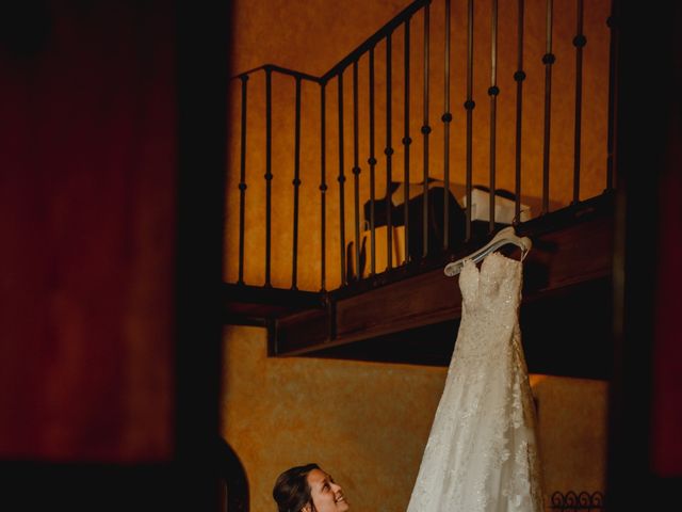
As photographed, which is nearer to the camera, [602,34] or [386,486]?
[386,486]

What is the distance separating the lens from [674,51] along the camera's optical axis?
90 centimetres

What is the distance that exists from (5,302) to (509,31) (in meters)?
6.12

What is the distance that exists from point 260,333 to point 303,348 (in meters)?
0.57

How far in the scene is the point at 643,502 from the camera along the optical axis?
0.86m

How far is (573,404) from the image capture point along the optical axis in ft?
19.5

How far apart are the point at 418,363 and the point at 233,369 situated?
114 centimetres

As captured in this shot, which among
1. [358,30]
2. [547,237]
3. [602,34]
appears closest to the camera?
[547,237]

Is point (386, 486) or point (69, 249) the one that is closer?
point (69, 249)

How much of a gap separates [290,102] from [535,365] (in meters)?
2.19

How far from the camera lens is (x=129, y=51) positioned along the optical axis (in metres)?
0.78

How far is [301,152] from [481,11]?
80.5 inches

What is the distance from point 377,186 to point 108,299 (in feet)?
16.0

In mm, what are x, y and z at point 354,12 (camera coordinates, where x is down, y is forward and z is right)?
(-1661, 5754, 91)

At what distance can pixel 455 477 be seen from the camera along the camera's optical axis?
8.86 ft

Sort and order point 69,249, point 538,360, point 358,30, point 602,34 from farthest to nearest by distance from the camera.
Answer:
1. point 602,34
2. point 358,30
3. point 538,360
4. point 69,249

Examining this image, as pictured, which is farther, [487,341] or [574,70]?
[574,70]

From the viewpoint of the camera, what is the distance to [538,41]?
257 inches

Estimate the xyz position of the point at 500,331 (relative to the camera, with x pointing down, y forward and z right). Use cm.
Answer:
(24, 273, 52)

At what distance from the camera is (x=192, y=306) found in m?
0.76

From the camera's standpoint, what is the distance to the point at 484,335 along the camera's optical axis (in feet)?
9.12

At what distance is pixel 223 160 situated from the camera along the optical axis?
77 centimetres

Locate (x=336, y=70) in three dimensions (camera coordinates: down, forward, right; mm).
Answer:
(-968, 4418, -25)
